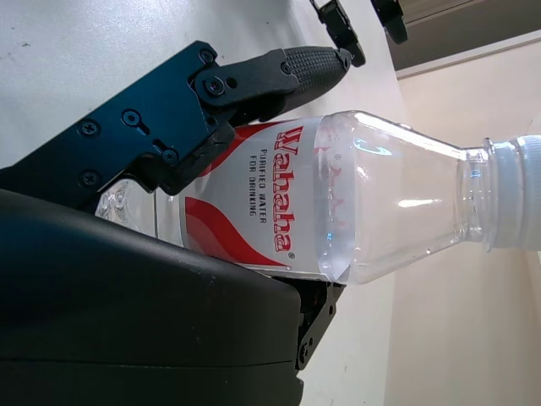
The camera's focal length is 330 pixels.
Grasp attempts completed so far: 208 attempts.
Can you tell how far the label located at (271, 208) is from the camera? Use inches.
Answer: The camera is 3.7 inches from the label located at (271, 208).
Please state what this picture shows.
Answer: The picture shows a clear plastic bottle with a red and white label held between the black fingers of a robotic gripper.
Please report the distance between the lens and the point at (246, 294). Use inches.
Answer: Estimated at 2.8 inches.
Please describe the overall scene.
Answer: A black mechanical gripper with visible screws holds a transparent plastic bottle that appears sideways in the frame. The bottle has a white cap and a red and white label reading "Wahaha". A pale surface and a cream-coloured area are visible in the background.
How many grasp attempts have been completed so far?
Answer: A total of 208 grasp attempts have been completed so far.
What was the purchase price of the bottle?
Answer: The photo cannot tell.
